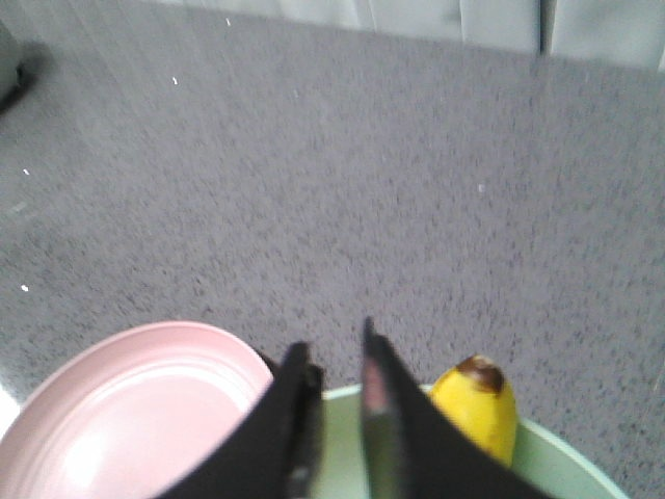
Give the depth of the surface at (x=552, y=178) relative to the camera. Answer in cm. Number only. 41.2
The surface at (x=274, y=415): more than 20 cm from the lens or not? no
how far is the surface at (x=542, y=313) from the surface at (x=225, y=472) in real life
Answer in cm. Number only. 30.9
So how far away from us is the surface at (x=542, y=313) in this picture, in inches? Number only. 13.2
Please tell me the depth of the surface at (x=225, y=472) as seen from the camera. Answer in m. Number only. 0.067
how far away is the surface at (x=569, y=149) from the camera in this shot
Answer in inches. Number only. 16.9
